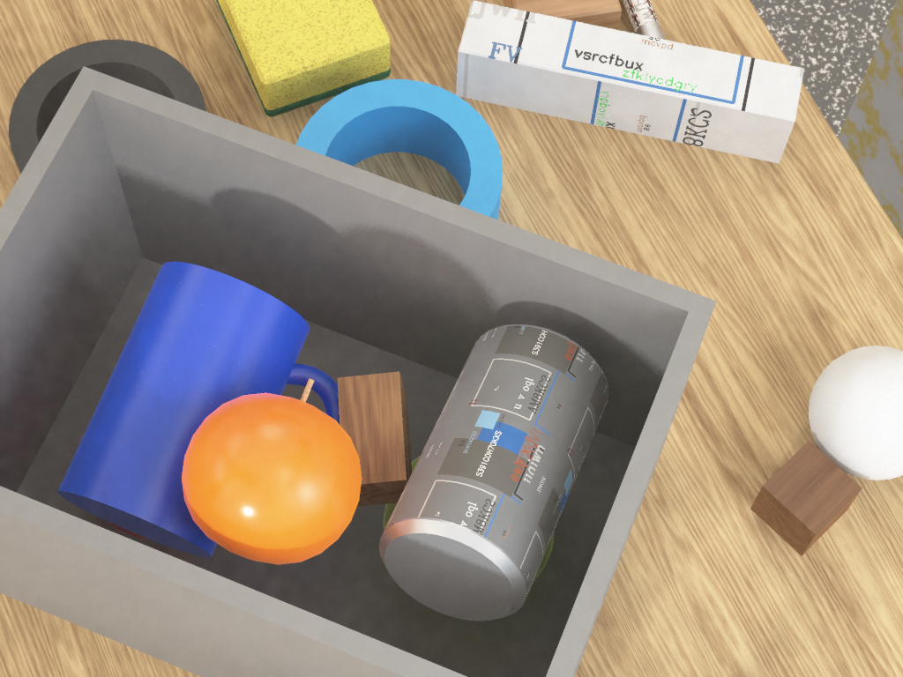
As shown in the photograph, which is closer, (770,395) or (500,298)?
(500,298)

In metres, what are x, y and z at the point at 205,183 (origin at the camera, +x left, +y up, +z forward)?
(0.115, 0.072, 0.849)

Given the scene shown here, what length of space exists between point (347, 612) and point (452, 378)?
0.134 m

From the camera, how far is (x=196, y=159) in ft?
2.725

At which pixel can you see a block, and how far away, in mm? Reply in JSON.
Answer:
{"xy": [377, 433], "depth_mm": 791}

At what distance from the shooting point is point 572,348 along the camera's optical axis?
803 millimetres

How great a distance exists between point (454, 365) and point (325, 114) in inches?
5.87

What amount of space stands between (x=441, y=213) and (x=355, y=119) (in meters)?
0.179

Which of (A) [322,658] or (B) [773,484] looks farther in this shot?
(B) [773,484]

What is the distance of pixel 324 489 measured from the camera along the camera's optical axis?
2.392 feet

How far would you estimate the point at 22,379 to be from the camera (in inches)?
33.73

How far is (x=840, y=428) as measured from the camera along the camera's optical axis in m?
0.878

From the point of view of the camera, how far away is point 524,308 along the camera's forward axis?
0.831 meters

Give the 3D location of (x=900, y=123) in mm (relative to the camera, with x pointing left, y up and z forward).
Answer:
(-420, 201, 1696)

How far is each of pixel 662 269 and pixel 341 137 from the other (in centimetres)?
18.4

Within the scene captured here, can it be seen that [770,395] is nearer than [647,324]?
No

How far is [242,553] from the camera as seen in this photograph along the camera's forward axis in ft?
2.428

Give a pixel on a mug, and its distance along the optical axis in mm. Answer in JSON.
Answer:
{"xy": [174, 390], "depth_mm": 780}

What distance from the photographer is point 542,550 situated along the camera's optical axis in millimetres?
764
